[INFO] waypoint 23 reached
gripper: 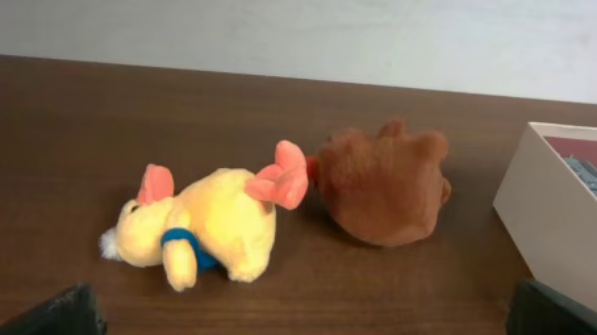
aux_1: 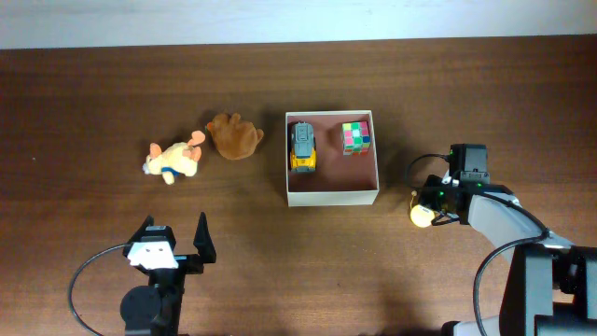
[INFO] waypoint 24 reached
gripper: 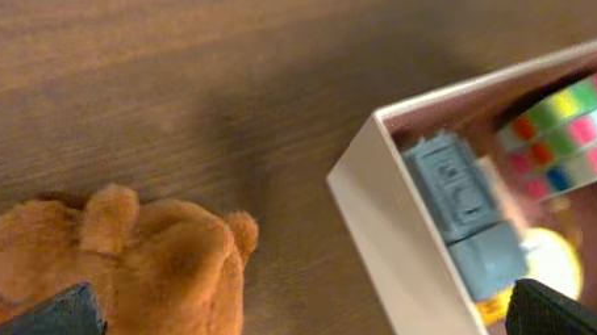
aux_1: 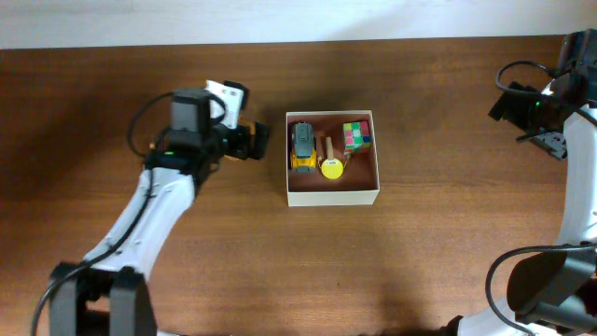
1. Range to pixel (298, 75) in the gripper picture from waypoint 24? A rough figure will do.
From where the picture was taken, pixel (298, 75) in the gripper picture from waypoint 24 is about 12 inches away.
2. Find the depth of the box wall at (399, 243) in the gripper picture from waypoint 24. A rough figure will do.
The box wall at (399, 243) in the gripper picture from waypoint 24 has a depth from the camera of 8 inches.
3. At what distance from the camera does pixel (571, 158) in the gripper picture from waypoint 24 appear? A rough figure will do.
The picture puts pixel (571, 158) in the gripper picture from waypoint 24 at a depth of 10 inches.
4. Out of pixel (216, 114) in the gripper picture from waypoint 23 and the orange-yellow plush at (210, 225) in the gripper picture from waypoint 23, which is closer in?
Between pixel (216, 114) in the gripper picture from waypoint 23 and the orange-yellow plush at (210, 225) in the gripper picture from waypoint 23, the one closer to the camera is the orange-yellow plush at (210, 225) in the gripper picture from waypoint 23.
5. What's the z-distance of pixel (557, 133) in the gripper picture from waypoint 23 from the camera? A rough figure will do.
The depth of pixel (557, 133) in the gripper picture from waypoint 23 is 14 inches.
